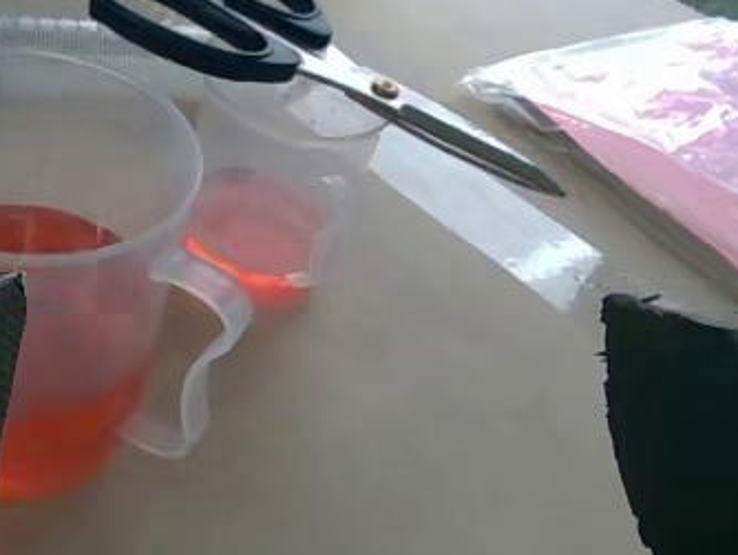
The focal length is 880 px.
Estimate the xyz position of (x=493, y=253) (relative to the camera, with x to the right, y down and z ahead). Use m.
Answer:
(0.053, -0.011, 0.394)

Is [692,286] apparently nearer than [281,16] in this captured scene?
No

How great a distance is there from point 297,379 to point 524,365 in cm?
9.1

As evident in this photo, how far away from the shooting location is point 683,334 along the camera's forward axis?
0.296 feet

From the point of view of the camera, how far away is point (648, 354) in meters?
0.096

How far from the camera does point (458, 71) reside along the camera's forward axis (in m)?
0.510

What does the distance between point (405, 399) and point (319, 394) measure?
31mm

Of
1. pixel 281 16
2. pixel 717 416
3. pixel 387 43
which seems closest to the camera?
pixel 717 416

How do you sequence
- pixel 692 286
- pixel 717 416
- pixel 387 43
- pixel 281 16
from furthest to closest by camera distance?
pixel 387 43 → pixel 692 286 → pixel 281 16 → pixel 717 416

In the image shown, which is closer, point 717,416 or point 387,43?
point 717,416

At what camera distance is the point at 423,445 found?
30.2 centimetres

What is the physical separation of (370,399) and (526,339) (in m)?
0.078

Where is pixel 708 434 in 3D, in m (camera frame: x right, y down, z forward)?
(0.031, 0.014, 0.085)

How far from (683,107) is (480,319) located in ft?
0.697

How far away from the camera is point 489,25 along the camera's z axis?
0.563m

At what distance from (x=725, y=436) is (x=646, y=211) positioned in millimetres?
378

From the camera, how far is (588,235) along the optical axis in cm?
42.1

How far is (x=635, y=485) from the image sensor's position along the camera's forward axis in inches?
3.84

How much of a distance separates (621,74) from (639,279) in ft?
0.516

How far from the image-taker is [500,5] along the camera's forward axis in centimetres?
58.6

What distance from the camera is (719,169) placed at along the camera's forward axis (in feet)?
1.487

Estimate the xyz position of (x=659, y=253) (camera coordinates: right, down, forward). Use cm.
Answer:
(13.0, -1.1, 42.3)
